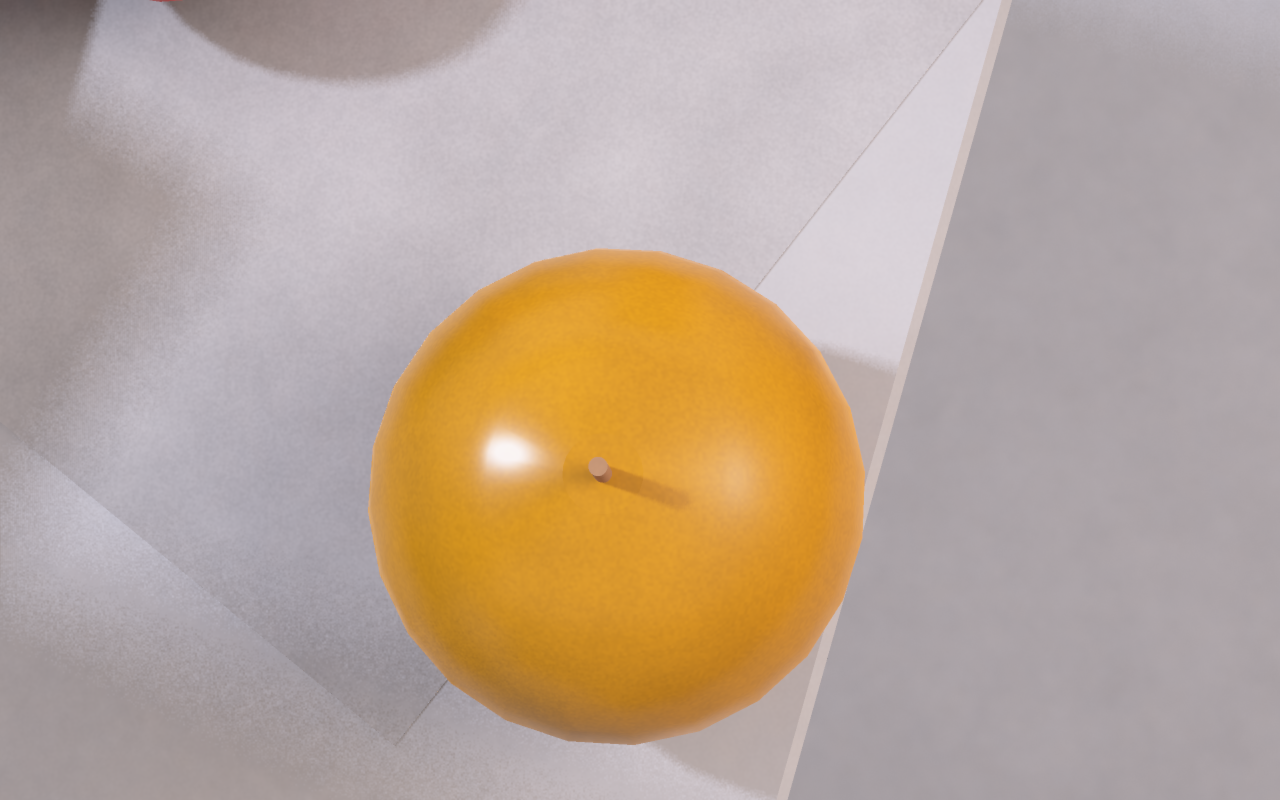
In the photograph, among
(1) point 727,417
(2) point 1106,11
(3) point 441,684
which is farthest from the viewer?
(2) point 1106,11

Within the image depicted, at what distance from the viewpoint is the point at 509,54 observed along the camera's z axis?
31.3 cm

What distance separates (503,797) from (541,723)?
0.169 feet

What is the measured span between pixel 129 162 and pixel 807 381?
0.142 m

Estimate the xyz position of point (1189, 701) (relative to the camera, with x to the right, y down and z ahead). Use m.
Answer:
(0.387, 0.212, 1.195)

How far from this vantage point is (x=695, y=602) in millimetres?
232

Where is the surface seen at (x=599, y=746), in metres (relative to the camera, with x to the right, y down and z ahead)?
(-0.007, 0.060, 0.295)

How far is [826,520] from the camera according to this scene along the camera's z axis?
0.242m

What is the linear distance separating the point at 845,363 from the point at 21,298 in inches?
5.93

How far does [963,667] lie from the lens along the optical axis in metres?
1.204

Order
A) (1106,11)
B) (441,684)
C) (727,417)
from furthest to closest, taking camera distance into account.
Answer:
(1106,11) → (441,684) → (727,417)

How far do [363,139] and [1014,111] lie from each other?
3.329ft

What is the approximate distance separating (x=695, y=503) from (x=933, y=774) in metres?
1.016

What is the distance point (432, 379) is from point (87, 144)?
0.109 m

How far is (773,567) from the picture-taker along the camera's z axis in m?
0.236

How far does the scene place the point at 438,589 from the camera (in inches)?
9.43

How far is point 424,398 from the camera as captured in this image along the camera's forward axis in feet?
0.800

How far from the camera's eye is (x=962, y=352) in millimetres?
1235

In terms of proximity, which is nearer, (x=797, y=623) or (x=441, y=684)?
(x=797, y=623)

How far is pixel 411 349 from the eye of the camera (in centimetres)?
30.6

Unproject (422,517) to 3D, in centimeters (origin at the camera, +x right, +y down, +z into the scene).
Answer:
(-3.1, 1.7, 23.9)

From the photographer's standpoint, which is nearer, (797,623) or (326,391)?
(797,623)

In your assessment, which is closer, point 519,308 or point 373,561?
point 519,308
